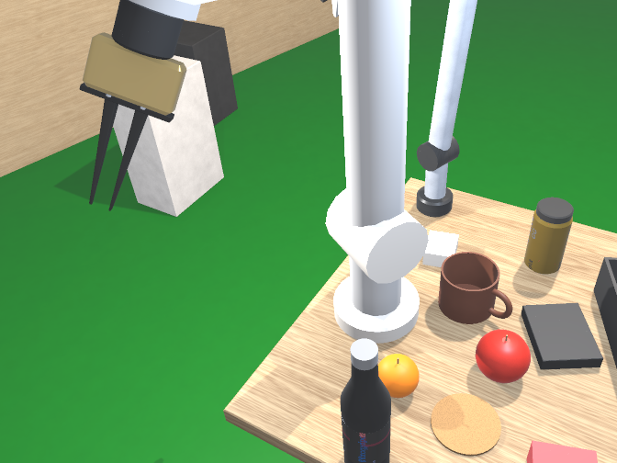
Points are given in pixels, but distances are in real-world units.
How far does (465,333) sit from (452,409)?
145 millimetres

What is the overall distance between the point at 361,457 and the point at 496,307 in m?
0.38

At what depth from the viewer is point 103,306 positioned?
228.2cm

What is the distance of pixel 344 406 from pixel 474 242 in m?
0.53

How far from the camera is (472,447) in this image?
78.6 cm

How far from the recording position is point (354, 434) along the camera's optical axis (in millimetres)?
702

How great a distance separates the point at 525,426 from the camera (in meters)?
0.81

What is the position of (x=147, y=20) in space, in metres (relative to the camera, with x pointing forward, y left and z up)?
(0.541, 0.145, 0.189)

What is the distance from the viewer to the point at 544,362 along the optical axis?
864mm

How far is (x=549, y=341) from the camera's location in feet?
2.91

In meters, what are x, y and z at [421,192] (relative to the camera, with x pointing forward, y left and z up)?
(1.174, -0.225, 0.077)

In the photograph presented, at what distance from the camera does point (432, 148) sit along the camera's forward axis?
42.30 inches

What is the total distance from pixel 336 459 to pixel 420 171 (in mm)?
2155

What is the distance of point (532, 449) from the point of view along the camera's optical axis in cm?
73.9

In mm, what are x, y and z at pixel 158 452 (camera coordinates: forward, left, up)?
(1793, 447, -659)

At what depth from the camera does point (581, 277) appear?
1.01m

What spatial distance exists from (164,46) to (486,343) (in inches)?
22.97

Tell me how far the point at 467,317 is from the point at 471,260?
98 millimetres
